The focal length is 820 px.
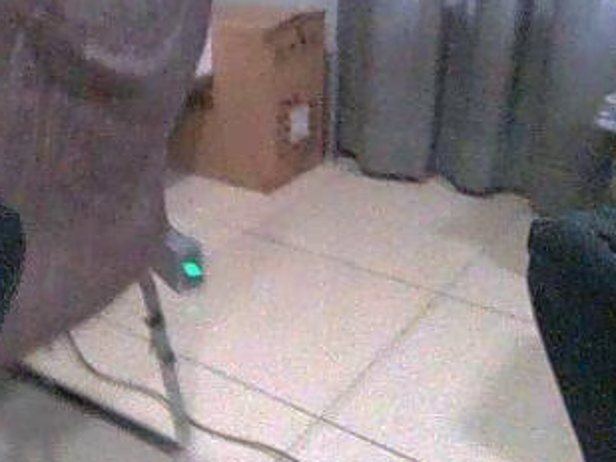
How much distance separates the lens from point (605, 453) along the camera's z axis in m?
0.093

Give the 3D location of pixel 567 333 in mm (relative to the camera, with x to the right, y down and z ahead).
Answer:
(29, 12, 98)

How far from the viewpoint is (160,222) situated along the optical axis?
3.655 ft

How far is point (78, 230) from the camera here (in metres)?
0.988

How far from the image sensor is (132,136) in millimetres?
971

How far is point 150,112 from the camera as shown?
970 millimetres

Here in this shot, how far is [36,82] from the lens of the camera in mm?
831

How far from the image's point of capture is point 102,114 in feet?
3.003

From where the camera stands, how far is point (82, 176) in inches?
37.04

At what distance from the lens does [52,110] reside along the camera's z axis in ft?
2.822
